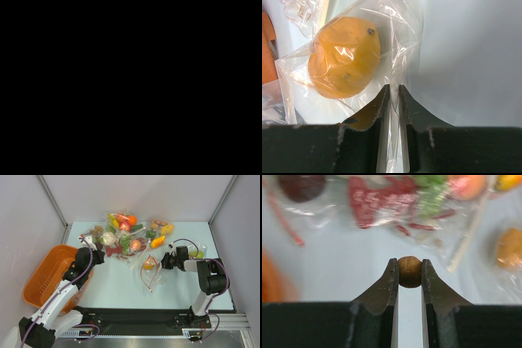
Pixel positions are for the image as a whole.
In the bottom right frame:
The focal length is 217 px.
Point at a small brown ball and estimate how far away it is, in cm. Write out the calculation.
Location: (411, 272)
Endpoints: (409, 256), (409, 288)
Size in pixels = 288 - 256 = 32 px
True size ≈ 1.9 cm
Distance = focal length · true size / size in pixels = 217 · 1.9 / 32 = 12.9 cm
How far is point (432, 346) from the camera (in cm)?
6.3
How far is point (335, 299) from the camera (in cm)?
32.3
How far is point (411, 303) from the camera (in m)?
0.352
